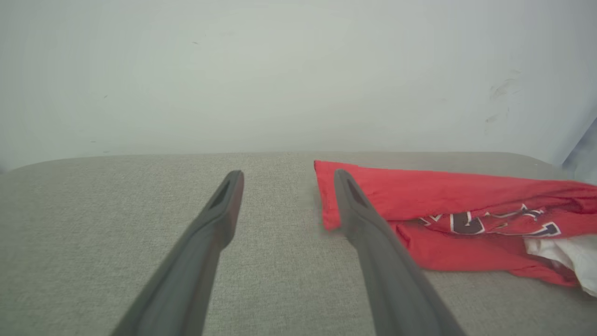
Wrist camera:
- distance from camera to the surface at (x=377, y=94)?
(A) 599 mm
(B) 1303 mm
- (A) 599 mm
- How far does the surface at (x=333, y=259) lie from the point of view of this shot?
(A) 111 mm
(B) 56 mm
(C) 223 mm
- (C) 223 mm
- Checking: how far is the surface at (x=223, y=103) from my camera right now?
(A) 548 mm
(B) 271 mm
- (A) 548 mm
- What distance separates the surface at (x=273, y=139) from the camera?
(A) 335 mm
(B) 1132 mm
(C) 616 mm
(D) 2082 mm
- (C) 616 mm
